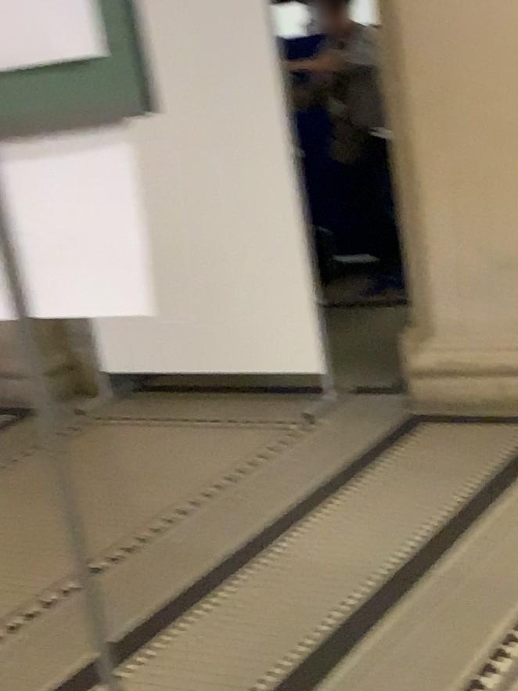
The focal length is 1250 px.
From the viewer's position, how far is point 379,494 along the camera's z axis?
4.15m

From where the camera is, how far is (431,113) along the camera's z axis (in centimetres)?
469

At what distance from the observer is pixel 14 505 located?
4664 millimetres

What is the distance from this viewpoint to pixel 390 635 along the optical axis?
10.3 feet

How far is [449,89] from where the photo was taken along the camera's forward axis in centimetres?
464

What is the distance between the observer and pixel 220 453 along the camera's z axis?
4835 millimetres

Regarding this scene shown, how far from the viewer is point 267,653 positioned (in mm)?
3155

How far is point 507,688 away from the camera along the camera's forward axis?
2782 mm
